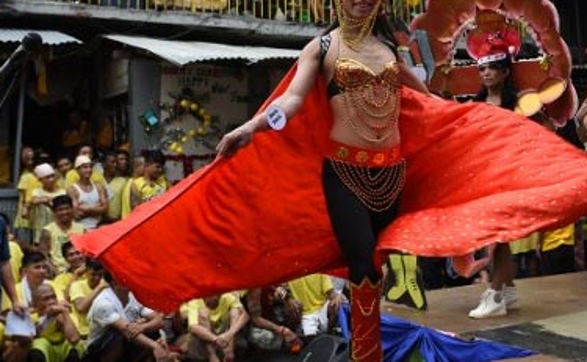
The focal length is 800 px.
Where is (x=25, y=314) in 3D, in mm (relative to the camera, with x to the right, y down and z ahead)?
(-1903, 944, 5725)

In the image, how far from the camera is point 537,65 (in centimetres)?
533

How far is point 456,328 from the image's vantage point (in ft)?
14.9

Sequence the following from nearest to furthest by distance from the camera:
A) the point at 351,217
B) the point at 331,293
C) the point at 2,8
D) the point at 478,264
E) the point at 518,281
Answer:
1. the point at 351,217
2. the point at 478,264
3. the point at 518,281
4. the point at 331,293
5. the point at 2,8

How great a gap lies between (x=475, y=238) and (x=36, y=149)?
974cm

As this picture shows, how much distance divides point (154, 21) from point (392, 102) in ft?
27.1

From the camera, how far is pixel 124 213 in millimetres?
8600

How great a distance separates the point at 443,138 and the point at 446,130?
0.04m

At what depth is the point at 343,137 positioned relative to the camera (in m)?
2.93

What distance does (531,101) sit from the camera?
5.16 metres

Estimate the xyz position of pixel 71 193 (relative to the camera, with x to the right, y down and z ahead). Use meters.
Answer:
(-2.27, 0.13, 8.19)

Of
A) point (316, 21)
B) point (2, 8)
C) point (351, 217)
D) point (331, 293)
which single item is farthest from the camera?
point (316, 21)

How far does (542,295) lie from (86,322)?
3.42 metres

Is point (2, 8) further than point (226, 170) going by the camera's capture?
Yes

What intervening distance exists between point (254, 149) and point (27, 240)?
6066 millimetres

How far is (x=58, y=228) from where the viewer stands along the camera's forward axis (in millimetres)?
7213

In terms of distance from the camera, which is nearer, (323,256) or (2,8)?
(323,256)

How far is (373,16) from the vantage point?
2967mm

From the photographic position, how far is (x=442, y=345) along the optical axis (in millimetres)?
4442

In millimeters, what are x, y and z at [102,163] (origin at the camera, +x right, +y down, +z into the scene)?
(-2373, -216, 9937)

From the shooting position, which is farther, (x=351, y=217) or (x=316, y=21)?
(x=316, y=21)

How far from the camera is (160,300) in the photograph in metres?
3.00

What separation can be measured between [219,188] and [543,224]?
4.05 ft
